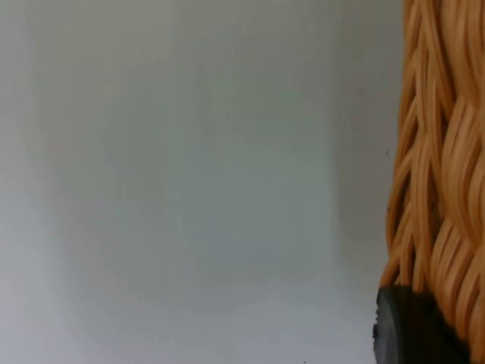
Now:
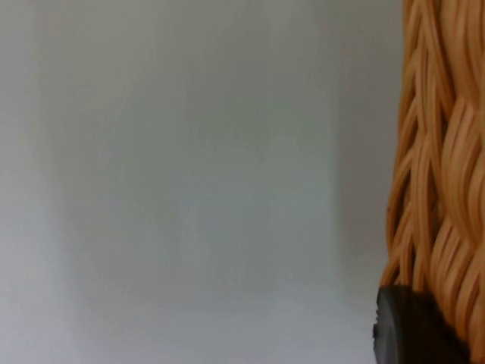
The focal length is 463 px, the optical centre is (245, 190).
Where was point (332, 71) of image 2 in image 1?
[322, 80]
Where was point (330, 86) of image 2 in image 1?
[320, 93]
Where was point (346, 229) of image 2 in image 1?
[342, 228]
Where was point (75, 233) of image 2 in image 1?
[88, 235]
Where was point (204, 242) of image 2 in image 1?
[208, 242]
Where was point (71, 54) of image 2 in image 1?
[82, 72]
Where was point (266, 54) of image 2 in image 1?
[260, 66]
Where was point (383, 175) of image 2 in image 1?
[376, 176]
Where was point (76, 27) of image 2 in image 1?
[85, 47]
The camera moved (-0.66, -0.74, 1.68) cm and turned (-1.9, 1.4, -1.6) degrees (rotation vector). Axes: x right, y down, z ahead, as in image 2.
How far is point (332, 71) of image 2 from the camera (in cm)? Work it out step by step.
In image 1: (322, 80)
Lens distortion: small
With the camera's turn undone = (322, 80) rotated by (1.9, -1.4, 1.6) degrees = (314, 66)
Disparity in x = 314 - 332 = -18 px
Pixels from centre = 314 - 245 = 69 px
Depth = (focal length · move right - pixels from centre · move ahead) / disparity = (463 · (-0.66) - 69 · 1.68) / (-18) = (-305.58 - 115.92) / (-18) = -421.5 / (-18) = 23.4 cm
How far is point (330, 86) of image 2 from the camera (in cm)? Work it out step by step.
In image 1: (320, 93)
Lens distortion: small
With the camera's turn undone = (320, 93) rotated by (1.9, -1.4, 1.6) degrees = (312, 79)
Disparity in x = 312 - 330 = -18 px
Pixels from centre = 312 - 245 = 67 px
Depth = (focal length · move right - pixels from centre · move ahead) / disparity = (463 · (-0.66) - 67 · 1.68) / (-18) = (-305.58 - 112.56) / (-18) = -418.14 / (-18) = 23.2 cm
